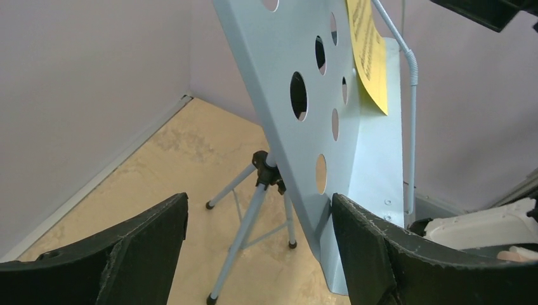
Ignoring left-right and up-down, how far ahead of the fingers along the tool axis is the tripod? Round it. -> About 7 in, forward only.
